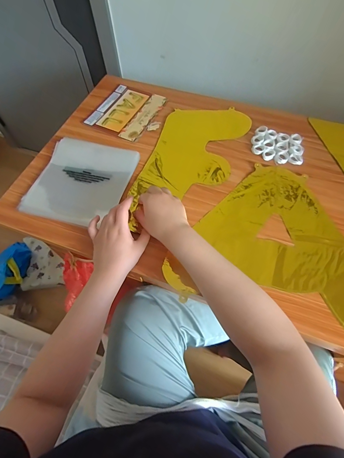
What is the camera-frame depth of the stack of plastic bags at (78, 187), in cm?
54.4
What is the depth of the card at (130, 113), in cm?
66.6
